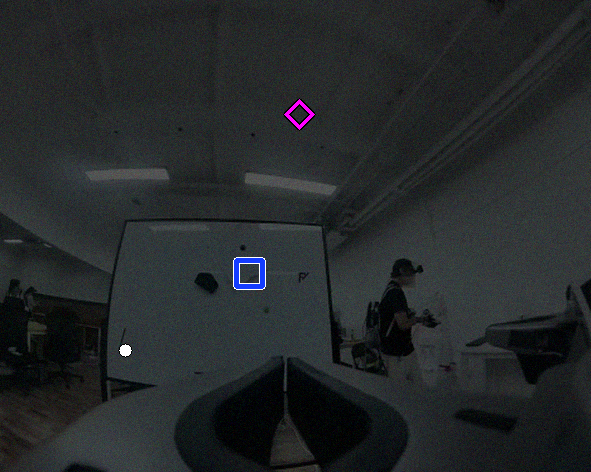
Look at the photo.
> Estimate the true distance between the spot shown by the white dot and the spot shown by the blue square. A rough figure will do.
Around 31 inches
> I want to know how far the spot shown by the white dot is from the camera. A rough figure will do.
Around 25 inches
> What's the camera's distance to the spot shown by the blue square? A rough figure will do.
Around 37 inches
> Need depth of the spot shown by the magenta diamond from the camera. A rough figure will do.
Around 101 inches
